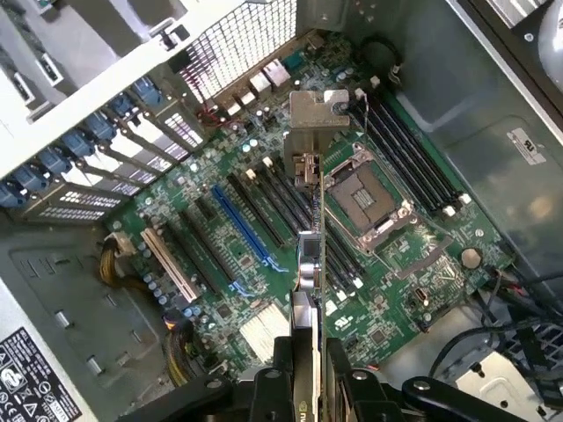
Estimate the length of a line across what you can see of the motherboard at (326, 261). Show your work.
Physical size ≈ 29.0 cm
Edges: (217, 129), (398, 349)
Apparent size = √((398 − 217)² + (349 − 129)²) = 285 px
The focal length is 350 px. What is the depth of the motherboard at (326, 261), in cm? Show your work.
Depth = focal length × physical size ÷ apparent size = 350 × 29.0 ÷ 285 = 35.6 cm
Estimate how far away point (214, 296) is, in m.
0.352
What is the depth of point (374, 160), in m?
0.355
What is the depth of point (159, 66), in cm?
21.4
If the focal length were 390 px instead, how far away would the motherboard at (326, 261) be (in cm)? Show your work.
Depth = focal length × physical size ÷ apparent size = 390 × 29.0 ÷ 285 = 39.7 cm
